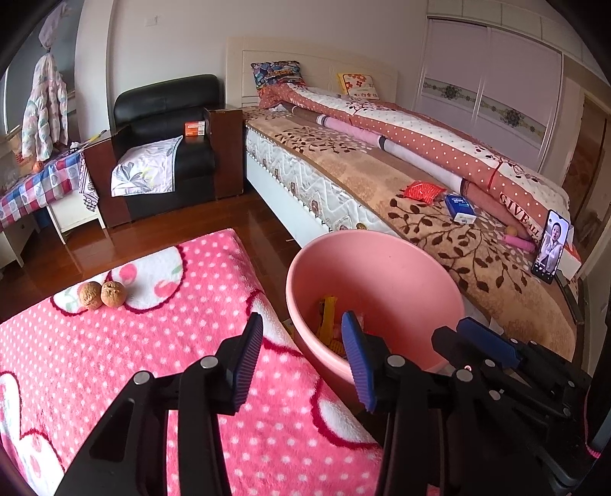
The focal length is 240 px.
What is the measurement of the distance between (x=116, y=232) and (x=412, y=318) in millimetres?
1499

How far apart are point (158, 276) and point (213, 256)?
82 millimetres

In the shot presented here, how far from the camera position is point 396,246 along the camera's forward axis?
33.5 cm

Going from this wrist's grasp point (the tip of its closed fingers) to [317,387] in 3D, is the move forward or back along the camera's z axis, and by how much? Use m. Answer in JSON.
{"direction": "forward", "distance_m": 0.060}

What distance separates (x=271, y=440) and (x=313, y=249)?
22.5 centimetres

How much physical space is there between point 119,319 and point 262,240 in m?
0.916

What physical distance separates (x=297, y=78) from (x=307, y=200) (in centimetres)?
131.4

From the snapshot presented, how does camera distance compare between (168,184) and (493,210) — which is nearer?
(493,210)

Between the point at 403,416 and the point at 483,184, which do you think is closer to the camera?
the point at 403,416

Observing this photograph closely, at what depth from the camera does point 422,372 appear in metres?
0.069

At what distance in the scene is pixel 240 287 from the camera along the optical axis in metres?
0.268

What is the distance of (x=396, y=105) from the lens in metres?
1.759

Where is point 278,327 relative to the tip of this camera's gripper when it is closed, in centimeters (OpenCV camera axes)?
(-2.6, 3.6, 10.5)

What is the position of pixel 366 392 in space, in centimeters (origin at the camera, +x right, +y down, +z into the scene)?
(2.2, 4.6, 7.0)

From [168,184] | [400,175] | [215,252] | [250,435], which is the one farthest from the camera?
[168,184]

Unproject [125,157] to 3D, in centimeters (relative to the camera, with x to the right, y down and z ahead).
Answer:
(-99.1, -56.5, 93.9)

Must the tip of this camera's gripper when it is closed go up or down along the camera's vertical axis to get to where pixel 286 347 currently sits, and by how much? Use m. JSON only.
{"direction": "down", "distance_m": 0.051}

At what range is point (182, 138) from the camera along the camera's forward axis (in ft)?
3.835

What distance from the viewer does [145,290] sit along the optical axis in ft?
0.830

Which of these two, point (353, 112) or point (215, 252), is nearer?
point (215, 252)

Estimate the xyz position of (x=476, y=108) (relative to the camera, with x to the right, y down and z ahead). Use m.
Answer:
(1.857, -1.620, 1.619)

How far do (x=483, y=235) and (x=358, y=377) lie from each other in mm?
489

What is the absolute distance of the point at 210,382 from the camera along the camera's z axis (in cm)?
7.1

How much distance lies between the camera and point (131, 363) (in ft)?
0.603

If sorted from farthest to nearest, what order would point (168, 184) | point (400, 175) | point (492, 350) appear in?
point (168, 184)
point (400, 175)
point (492, 350)

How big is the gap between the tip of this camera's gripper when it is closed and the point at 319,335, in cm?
27.7

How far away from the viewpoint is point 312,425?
167 mm
